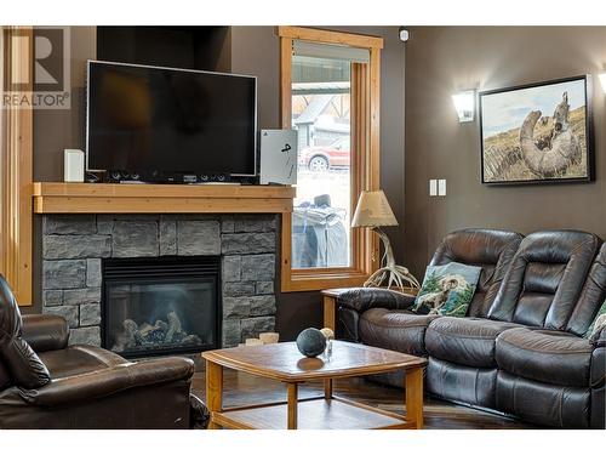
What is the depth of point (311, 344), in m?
4.367
